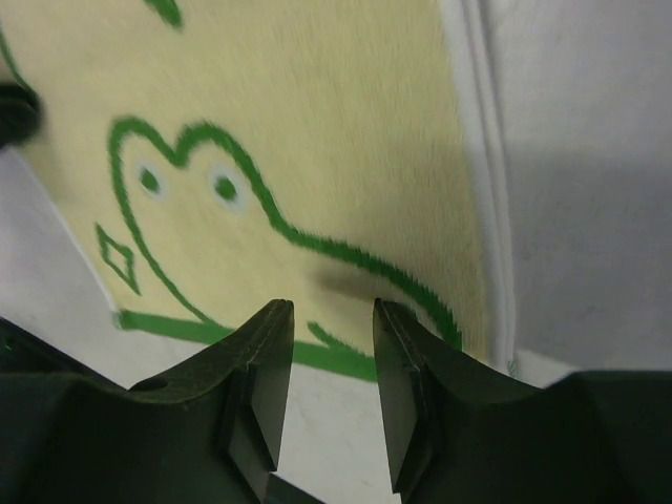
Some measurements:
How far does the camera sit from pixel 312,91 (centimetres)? Close to 12.0 centimetres.
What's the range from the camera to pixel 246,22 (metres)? Its depth is about 0.119 metres.
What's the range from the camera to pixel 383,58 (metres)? It's 0.105 metres away.
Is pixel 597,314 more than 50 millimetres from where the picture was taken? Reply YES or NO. YES.
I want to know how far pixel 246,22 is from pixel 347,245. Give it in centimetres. 7.6 centimetres or so.
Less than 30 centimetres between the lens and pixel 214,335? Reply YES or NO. YES.
